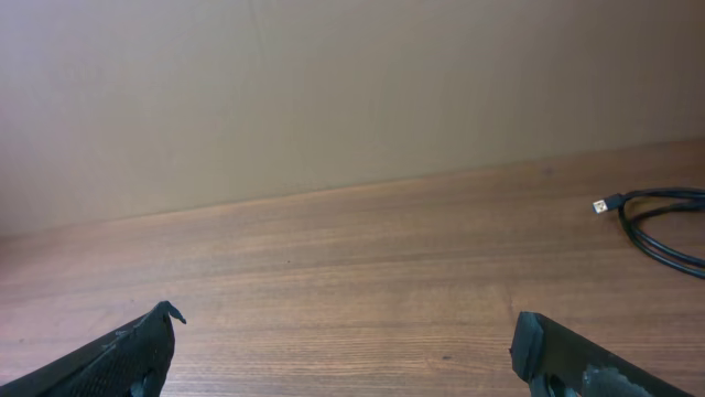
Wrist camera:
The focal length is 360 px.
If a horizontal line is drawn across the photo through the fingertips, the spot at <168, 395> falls below it.
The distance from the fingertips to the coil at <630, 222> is 42.8 cm.
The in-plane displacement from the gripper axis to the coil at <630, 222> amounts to 30.8 cm right and 11.5 cm down.
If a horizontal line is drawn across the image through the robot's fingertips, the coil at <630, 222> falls above it.
